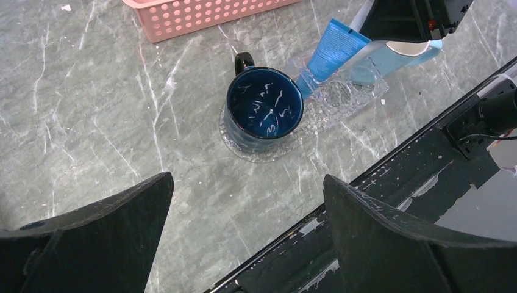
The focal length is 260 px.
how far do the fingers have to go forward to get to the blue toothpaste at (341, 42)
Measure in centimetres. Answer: Close to 18.1cm.
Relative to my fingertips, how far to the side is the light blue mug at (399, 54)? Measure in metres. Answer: Maybe 0.180m to the right.
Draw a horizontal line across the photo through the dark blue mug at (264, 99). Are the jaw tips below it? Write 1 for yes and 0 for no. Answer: 1.
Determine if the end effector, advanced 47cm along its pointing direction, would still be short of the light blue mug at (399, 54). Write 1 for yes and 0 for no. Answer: 0
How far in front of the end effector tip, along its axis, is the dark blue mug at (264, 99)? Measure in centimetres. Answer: About 19.9cm along the axis.
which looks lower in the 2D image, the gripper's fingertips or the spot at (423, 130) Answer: In the 2D image, the gripper's fingertips appear lower than the spot at (423, 130).
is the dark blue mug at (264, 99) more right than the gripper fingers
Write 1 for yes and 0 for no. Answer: 1
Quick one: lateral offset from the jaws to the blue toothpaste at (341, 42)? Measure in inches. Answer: I'd say 3.6in to the right.
